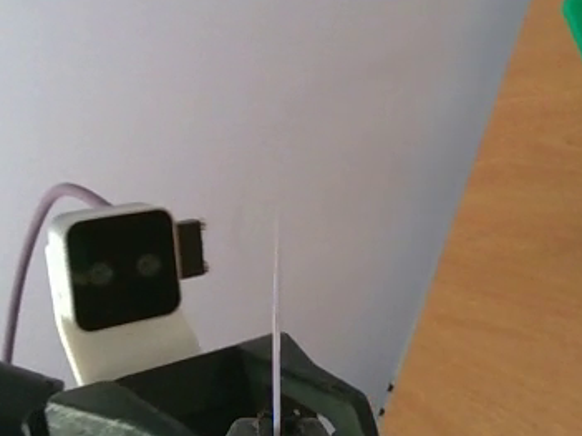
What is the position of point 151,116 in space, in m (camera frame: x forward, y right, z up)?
(0.697, -0.150, 0.108)

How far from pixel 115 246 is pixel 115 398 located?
0.06m

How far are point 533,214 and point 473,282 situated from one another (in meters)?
0.09

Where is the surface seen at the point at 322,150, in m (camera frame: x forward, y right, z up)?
(0.752, 0.036, 0.078)

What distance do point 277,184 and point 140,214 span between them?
19.88 inches

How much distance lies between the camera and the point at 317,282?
765 millimetres

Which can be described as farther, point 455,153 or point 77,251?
point 455,153

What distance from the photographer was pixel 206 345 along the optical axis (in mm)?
738

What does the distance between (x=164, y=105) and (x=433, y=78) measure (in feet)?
1.05

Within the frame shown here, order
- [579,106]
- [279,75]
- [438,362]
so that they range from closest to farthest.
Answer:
1. [579,106]
2. [438,362]
3. [279,75]

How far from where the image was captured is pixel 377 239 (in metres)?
0.78

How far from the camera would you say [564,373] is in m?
0.50

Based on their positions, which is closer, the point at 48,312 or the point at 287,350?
the point at 287,350

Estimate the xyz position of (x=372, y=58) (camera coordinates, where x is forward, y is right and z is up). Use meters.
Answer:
(0.760, 0.094, 0.184)

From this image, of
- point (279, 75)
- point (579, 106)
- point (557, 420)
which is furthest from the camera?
point (279, 75)

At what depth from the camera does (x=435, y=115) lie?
78.5cm

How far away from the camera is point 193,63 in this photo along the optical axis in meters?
0.70

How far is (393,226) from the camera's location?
2.569 ft

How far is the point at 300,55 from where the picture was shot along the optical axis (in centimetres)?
73.7

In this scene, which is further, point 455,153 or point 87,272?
point 455,153

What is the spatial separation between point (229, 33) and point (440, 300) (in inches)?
14.44

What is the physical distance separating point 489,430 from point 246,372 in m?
0.38

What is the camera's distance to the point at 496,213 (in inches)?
25.76
